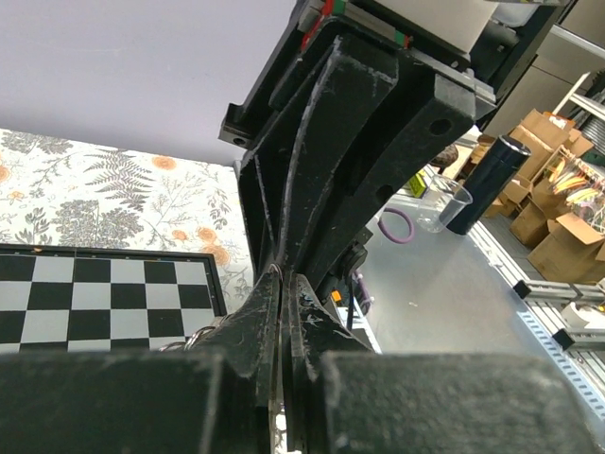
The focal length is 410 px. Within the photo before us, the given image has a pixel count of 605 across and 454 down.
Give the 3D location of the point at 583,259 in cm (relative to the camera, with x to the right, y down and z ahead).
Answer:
(174.7, 20.4, 254.5)

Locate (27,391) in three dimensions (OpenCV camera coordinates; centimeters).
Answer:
(-2.1, 1.3, 3.0)

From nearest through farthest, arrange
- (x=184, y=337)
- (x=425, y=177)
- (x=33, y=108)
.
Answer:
(x=184, y=337) → (x=33, y=108) → (x=425, y=177)

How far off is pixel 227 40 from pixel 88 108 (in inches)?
9.49

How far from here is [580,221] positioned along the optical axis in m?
2.649

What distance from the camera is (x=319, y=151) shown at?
14.6 centimetres

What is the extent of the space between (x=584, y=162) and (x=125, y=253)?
4.081 m

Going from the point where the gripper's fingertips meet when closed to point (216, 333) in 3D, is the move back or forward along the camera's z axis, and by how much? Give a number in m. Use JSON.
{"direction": "back", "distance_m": 0.061}

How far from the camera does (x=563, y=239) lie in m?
2.653

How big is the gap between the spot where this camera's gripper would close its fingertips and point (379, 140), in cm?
6.3

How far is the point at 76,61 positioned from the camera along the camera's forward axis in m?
0.577

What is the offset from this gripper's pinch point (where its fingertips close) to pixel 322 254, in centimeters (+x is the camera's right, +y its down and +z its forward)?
(1.5, -0.8, 2.5)

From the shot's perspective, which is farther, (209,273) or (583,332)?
(583,332)

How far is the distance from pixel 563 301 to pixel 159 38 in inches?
34.21

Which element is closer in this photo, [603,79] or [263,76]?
[263,76]

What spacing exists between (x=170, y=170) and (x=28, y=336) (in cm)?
36.1

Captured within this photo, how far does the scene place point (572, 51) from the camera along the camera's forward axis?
806 millimetres

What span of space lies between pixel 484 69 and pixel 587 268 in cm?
273.7

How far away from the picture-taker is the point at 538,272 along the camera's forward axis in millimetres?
2789

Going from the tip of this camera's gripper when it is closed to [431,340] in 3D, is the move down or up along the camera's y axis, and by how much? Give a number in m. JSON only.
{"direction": "down", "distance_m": 0.141}

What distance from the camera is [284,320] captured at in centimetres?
9.8

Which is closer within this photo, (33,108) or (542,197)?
(33,108)

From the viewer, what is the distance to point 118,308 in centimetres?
40.6

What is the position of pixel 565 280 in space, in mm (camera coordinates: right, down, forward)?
(1693, 345, 2633)

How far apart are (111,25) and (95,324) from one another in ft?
1.385

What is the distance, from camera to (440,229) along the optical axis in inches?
32.72

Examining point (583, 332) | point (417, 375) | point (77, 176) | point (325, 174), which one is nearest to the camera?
point (417, 375)
